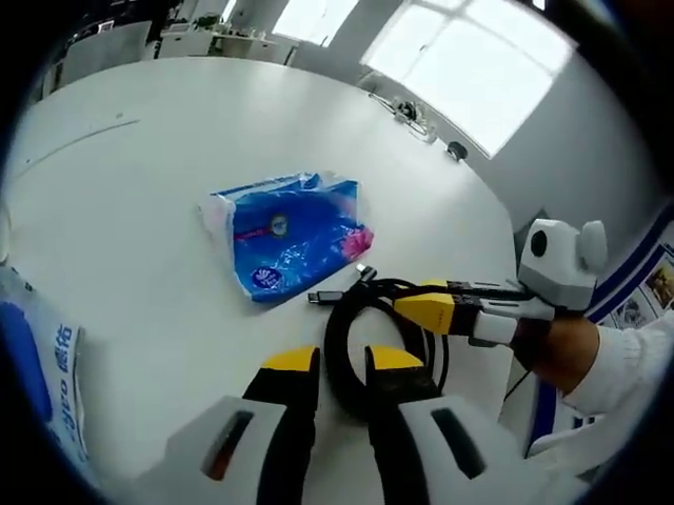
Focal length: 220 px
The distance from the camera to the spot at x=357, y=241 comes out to 20.3 cm.
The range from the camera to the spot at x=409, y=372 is 7.4 cm.
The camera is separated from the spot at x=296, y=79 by 57.7 cm.
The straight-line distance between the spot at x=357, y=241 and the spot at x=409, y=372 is 14.1 cm.
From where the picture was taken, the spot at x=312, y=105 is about 43.1 cm away.
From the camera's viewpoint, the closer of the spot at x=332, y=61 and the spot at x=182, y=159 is the spot at x=182, y=159.
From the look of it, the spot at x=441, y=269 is 26.7 cm from the camera.
